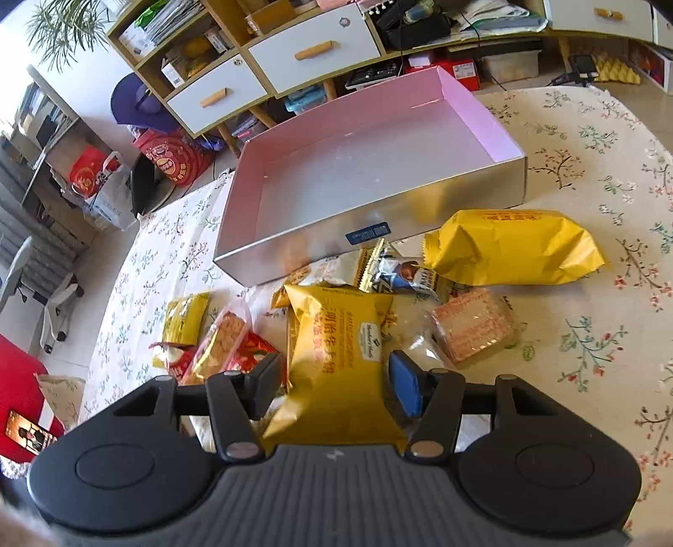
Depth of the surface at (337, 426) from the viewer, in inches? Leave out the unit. 5.4
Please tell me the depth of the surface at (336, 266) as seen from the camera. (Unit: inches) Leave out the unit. 8.9
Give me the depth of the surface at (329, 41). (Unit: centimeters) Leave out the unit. 71.5
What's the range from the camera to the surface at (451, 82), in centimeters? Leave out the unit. 25.8
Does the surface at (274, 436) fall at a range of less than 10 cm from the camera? Nope
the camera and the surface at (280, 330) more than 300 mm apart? Nope
